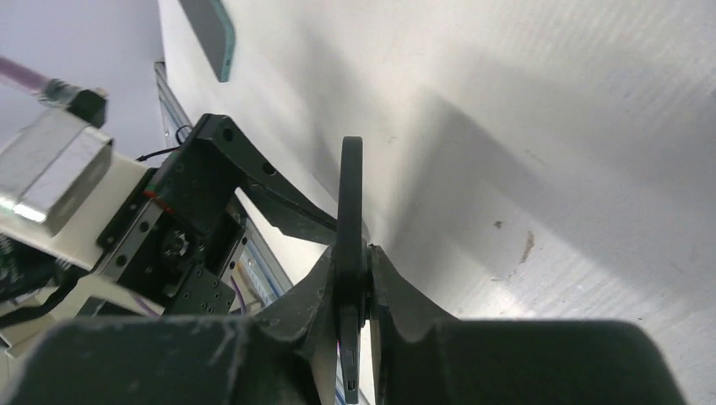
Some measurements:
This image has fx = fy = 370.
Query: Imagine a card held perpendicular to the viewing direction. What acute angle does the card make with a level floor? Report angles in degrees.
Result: 56
